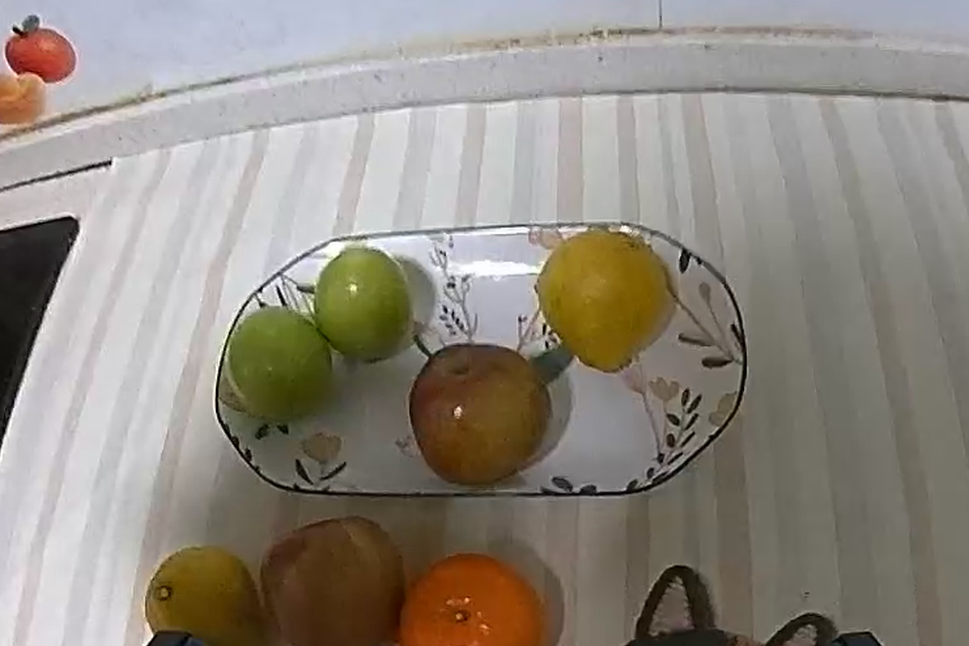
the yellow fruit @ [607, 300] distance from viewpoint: 37 cm
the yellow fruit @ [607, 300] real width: 6 cm
